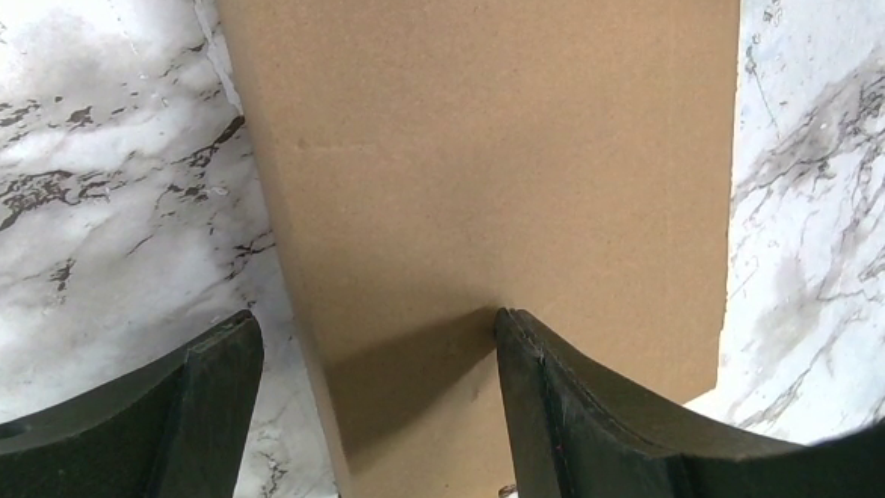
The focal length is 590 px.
From the end effector fingertips to the box at (x=477, y=106) it is fifty-eight millimetres.
